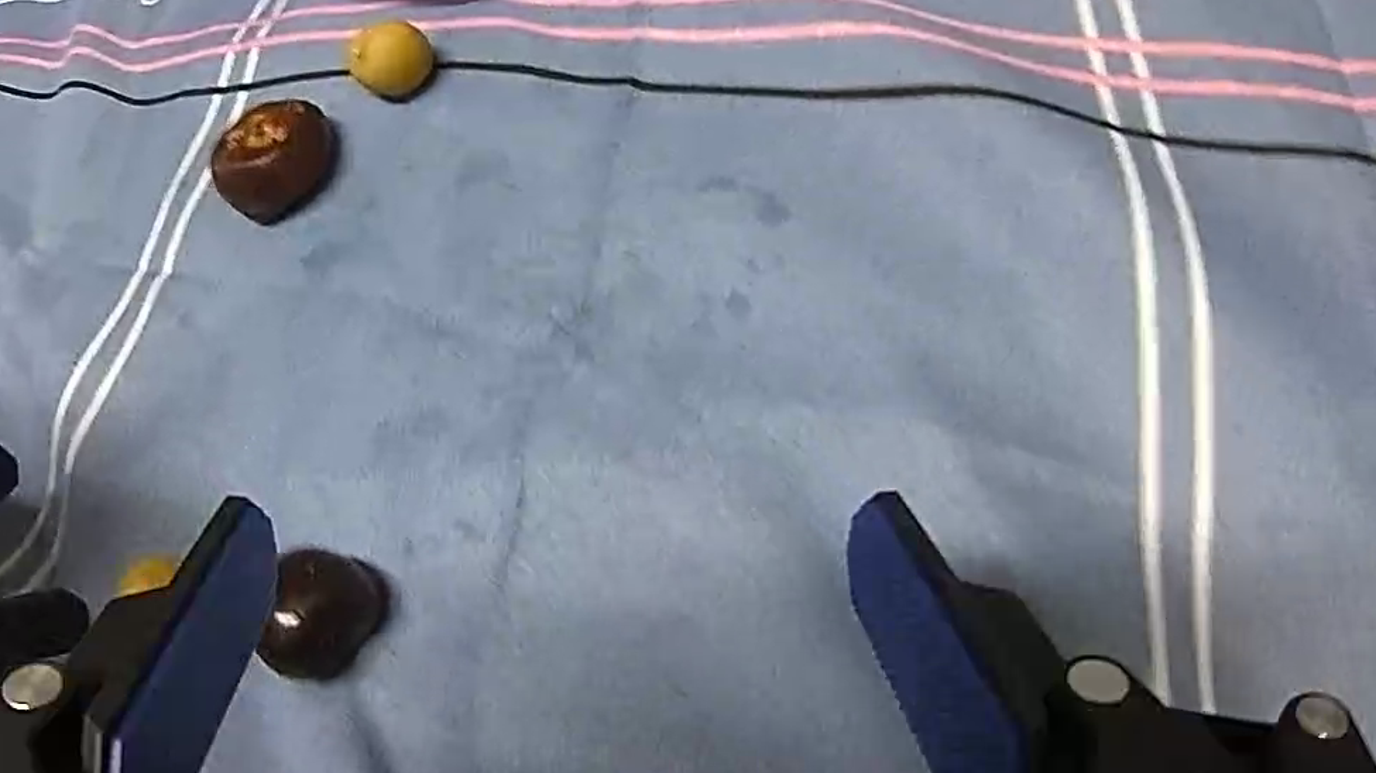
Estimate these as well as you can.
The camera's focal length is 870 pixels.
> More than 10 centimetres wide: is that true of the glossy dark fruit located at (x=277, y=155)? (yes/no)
no
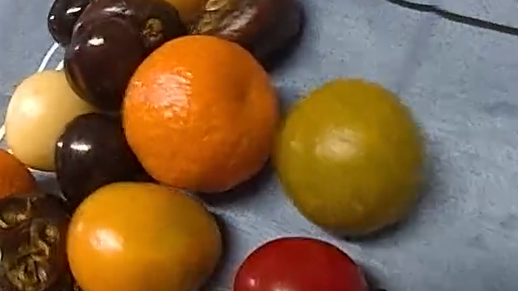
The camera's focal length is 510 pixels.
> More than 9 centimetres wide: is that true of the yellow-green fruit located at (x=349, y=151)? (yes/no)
no
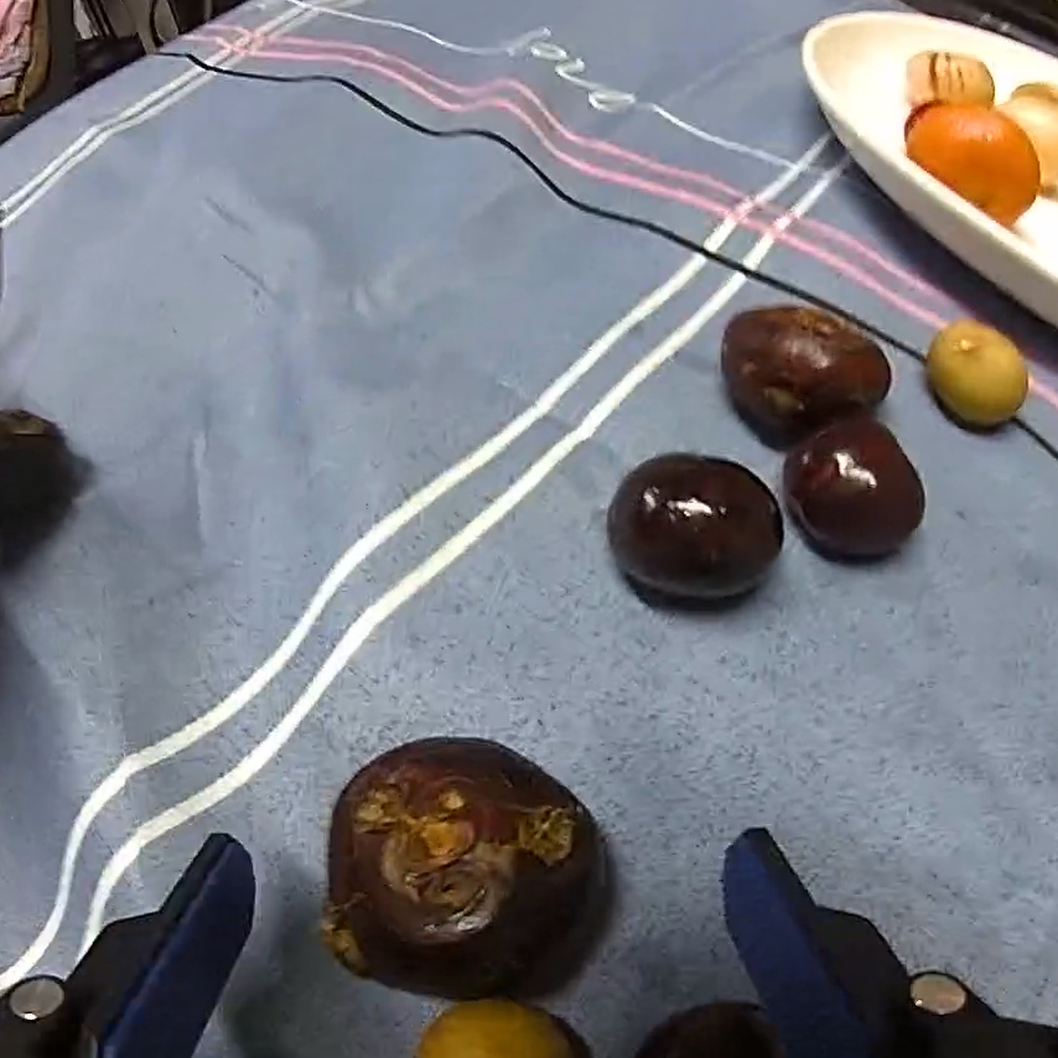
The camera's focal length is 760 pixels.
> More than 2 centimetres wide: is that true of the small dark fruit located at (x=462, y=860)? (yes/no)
yes
